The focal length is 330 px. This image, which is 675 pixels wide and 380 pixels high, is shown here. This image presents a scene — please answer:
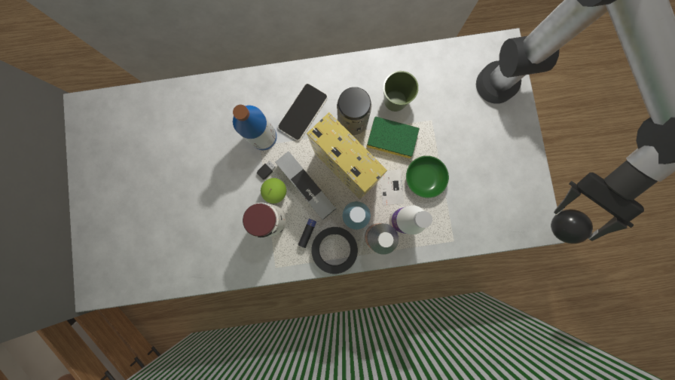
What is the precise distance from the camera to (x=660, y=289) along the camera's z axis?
4.511ft

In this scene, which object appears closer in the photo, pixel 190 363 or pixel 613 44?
pixel 190 363

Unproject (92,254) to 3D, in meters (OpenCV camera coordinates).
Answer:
(-0.612, 0.161, 0.820)

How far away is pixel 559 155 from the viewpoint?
1.44 m

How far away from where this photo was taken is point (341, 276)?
1403mm

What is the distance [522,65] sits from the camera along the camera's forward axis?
0.67 m

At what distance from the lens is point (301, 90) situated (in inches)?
33.28

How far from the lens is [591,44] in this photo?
1.49 metres

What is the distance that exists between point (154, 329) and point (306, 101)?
3.973 feet

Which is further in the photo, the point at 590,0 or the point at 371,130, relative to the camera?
the point at 371,130

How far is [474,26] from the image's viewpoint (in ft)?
4.94

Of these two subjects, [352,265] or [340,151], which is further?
[352,265]

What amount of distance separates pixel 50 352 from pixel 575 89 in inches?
88.41

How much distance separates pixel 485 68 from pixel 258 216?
65.5 centimetres

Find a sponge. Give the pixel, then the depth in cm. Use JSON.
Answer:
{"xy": [392, 137], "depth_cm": 80.8}

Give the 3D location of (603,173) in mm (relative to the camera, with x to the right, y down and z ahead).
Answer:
(1154, -70, 1428)

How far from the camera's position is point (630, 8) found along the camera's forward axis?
1.486 feet

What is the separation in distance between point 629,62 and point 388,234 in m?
0.47

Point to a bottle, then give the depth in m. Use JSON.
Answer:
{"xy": [356, 215], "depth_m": 0.631}

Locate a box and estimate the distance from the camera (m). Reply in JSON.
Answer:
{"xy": [345, 155], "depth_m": 0.640}
